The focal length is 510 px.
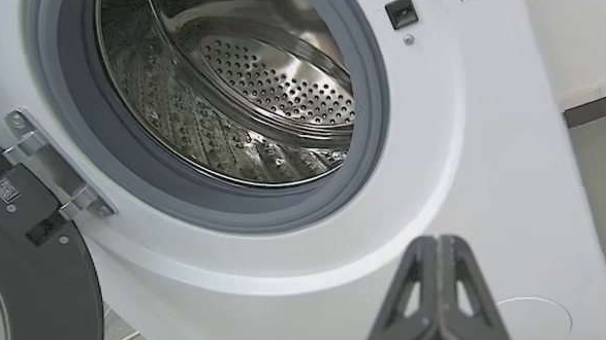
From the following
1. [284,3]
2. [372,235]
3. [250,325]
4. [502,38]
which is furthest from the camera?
[284,3]

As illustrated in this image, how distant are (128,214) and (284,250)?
18.3 centimetres

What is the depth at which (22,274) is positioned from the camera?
57.3 cm

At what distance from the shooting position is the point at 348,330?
0.644 meters

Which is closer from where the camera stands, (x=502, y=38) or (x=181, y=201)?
(x=502, y=38)

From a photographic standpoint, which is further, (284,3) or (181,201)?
(284,3)

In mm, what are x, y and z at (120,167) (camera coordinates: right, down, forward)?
(-193, -1, 615)

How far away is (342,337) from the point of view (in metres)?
0.654

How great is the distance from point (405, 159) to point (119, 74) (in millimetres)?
346

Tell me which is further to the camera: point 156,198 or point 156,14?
point 156,14

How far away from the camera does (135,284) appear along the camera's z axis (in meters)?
0.690

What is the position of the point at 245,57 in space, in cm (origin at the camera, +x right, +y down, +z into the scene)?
(-9.0, -18.3, 89.9)

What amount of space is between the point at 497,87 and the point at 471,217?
144 millimetres

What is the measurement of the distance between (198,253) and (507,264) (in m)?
0.369

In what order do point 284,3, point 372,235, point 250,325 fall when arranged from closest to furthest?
point 372,235
point 250,325
point 284,3

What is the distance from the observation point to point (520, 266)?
514 millimetres

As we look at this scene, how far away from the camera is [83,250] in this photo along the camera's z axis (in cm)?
62.0

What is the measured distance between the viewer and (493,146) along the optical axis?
447mm

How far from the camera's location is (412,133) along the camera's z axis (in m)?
0.486

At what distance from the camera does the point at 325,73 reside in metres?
0.881

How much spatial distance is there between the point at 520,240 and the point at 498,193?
6.7 centimetres

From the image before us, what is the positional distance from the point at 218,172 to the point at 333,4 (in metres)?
0.317

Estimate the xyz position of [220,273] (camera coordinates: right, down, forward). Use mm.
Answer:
(-101, 129, 663)
